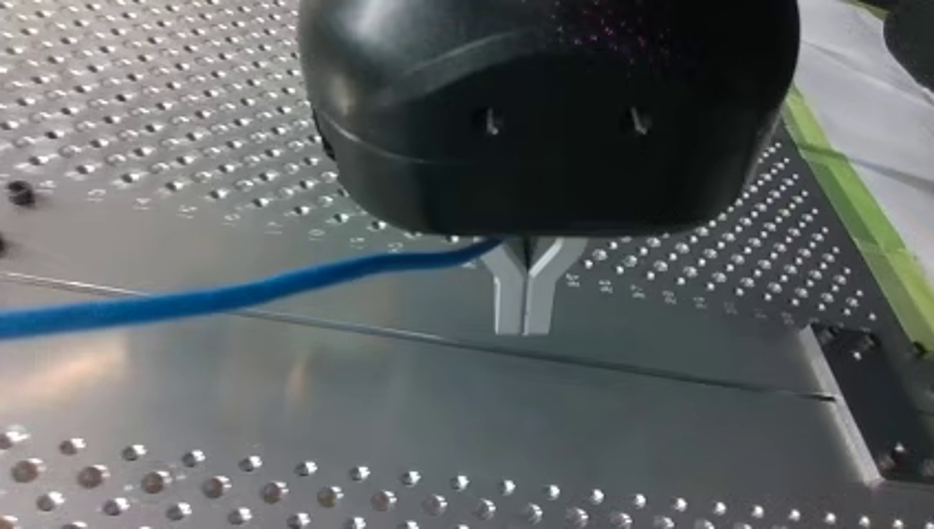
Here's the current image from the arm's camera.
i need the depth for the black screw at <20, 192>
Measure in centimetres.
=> 29.2
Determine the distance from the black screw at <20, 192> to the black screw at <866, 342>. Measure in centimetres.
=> 45.3
